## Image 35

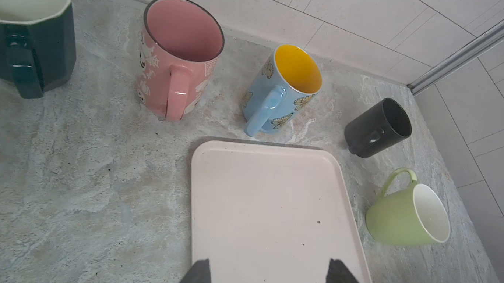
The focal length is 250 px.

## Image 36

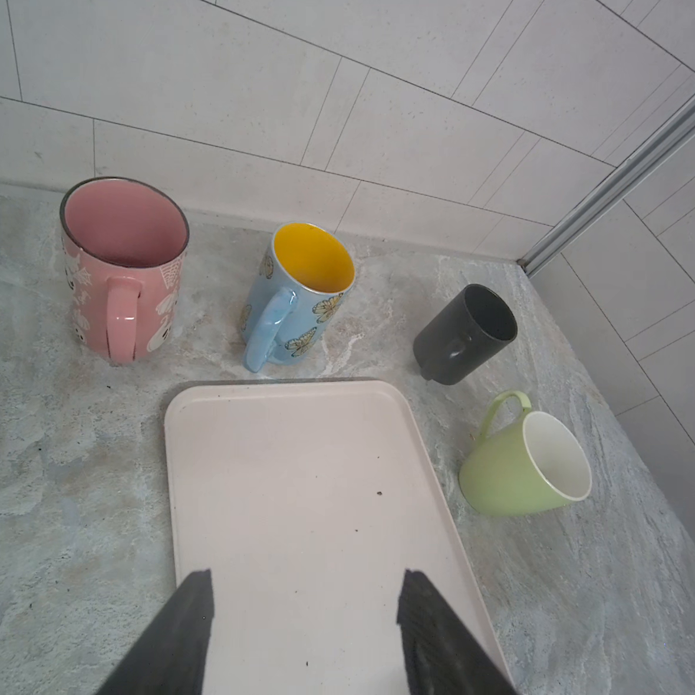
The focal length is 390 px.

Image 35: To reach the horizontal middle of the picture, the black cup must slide left.
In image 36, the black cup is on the right.
